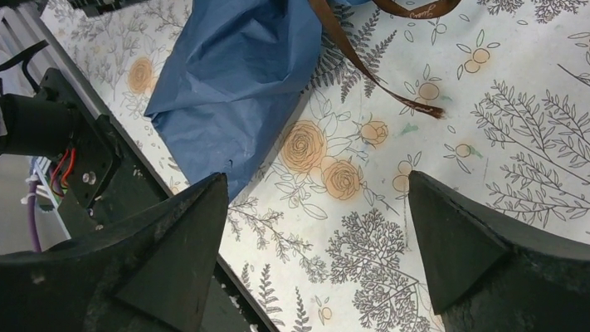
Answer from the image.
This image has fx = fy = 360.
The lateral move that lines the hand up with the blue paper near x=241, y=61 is 4.7 centimeters to the left.
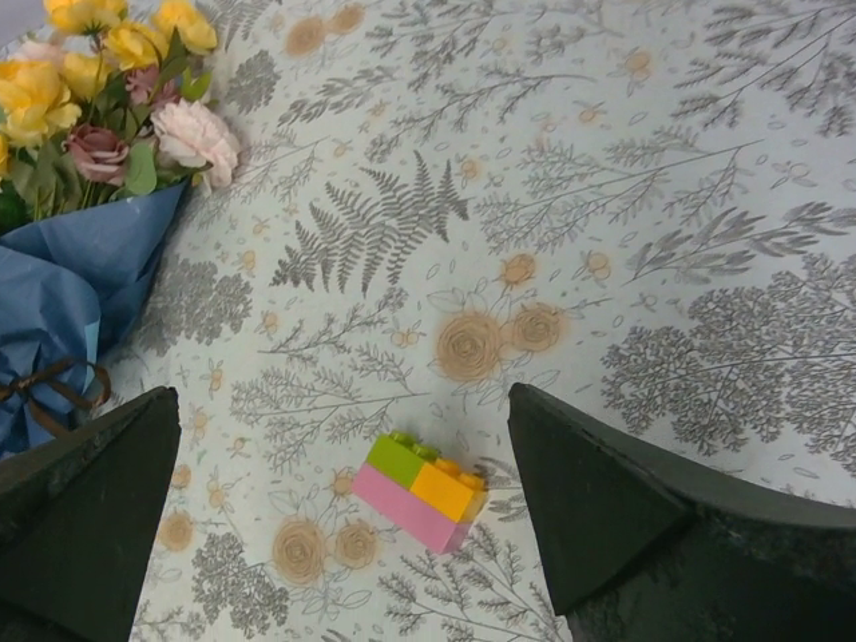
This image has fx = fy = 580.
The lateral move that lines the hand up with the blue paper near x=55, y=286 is 21.4 centimeters to the left.
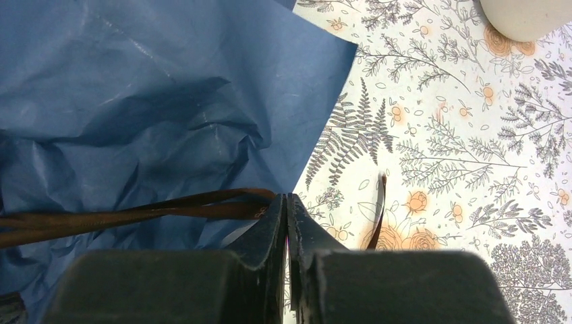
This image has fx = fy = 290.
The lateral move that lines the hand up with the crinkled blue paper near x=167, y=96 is 5.3 centimeters to the left.
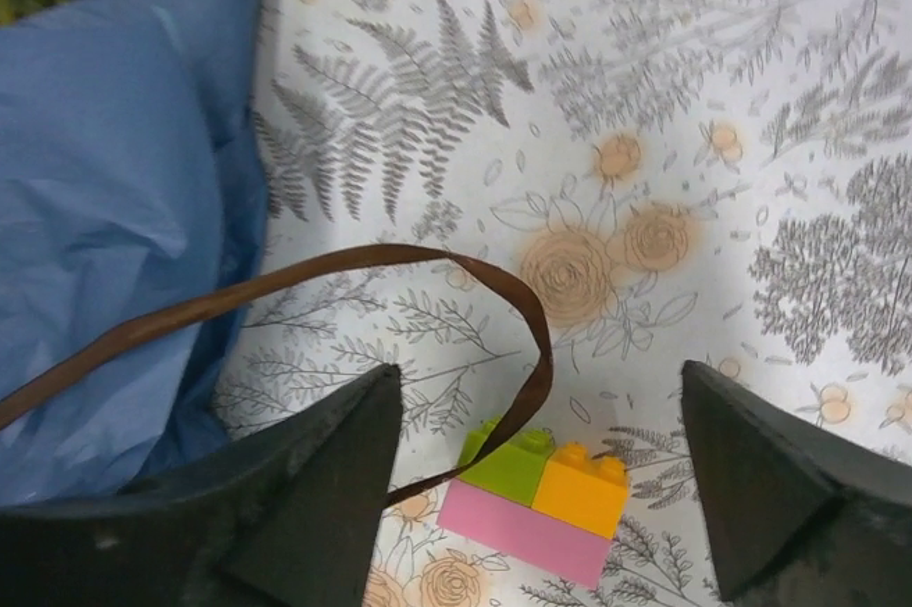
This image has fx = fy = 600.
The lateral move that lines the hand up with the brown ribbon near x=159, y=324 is 12.3 centimeters to the left.
